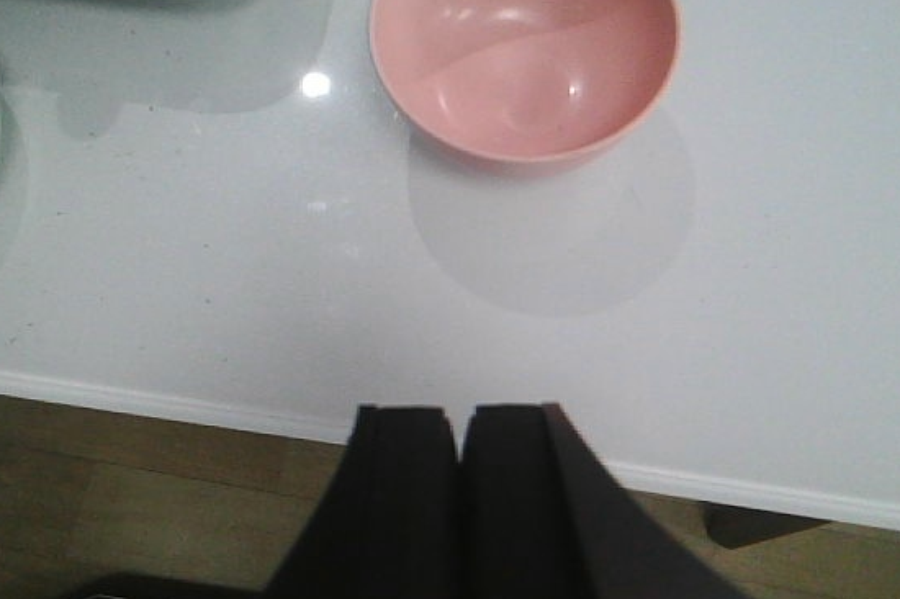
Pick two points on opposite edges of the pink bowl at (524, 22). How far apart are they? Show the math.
Physical size ≈ 13.3 cm
Edges: (370, 31), (678, 31)
Size in the image = 678 - 370 = 308 px
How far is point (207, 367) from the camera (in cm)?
35.2
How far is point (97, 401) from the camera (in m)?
0.349
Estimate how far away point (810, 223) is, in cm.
37.6
